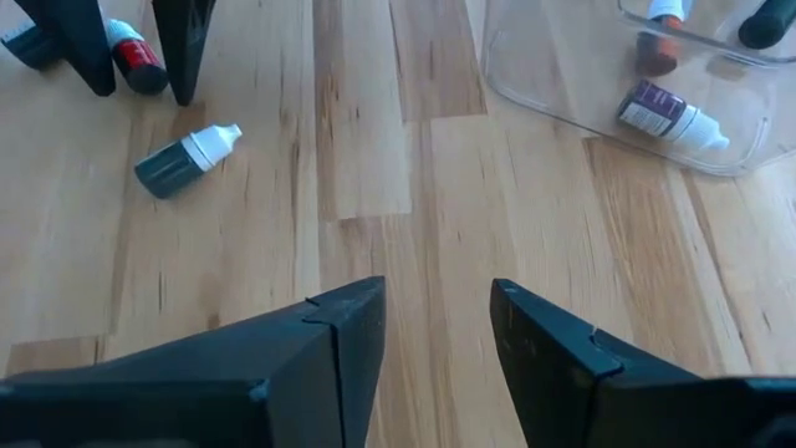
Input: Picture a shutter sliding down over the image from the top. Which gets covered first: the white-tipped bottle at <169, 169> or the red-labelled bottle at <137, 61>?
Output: The red-labelled bottle
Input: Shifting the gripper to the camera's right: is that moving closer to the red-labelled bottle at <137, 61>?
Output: No
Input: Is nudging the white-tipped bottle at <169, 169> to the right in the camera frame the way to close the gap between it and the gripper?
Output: Yes
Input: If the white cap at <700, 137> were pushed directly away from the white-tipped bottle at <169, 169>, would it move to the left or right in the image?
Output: Right
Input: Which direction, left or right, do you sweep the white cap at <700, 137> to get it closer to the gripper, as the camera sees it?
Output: Left
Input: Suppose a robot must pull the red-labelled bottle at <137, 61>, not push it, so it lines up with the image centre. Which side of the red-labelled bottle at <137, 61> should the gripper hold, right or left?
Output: Right
